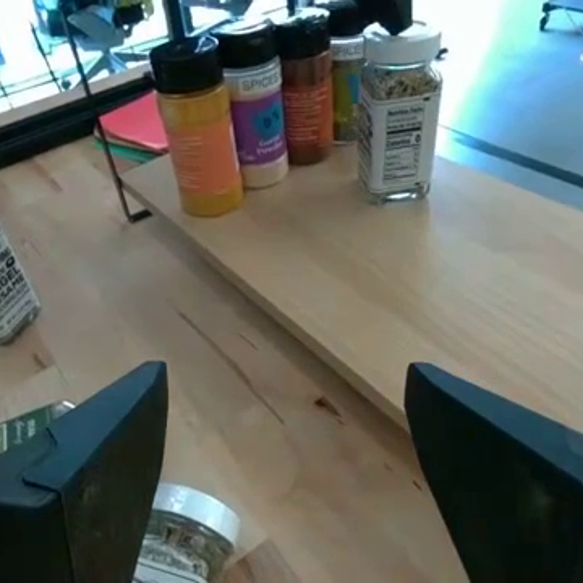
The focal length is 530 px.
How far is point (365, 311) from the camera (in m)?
0.29
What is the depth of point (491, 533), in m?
0.08
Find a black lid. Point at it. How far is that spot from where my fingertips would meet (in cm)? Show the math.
Where the fingertips would meet: pixel (292, 384), depth ≈ 10.9 cm
Black lid: pixel (187, 67), depth ≈ 31.1 cm
Ahead = object depth - fingertip depth = 31.1 - 10.9 = 20.2 cm
Right of the fingertips ≈ -4.3 cm
Down from the fingertips ≈ -15.4 cm
Straight-line distance = √(ahead² + right² + down²) = √(20.2² + (-4.3)² + (-15.4)²) = 25.8 cm
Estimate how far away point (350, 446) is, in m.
0.28
